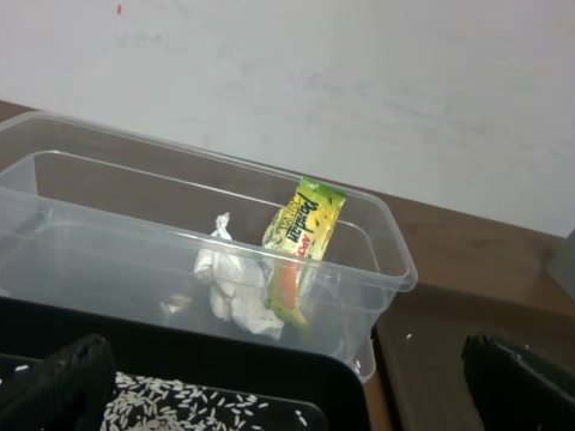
From the lens, the point at [377, 240] is about 13 in away.
From the lens, the point at [421, 144] is about 24 in away.
From the lens, the point at [503, 189] is about 25 in away.
From the lens, the point at [425, 322] is about 15 in away.
From the lens, the point at [217, 145] is about 24 in away.
From the lens, the point at [405, 360] is about 13 in away.
The segment joining the point at [377, 240] and the point at [421, 144] has a length of 13 in.
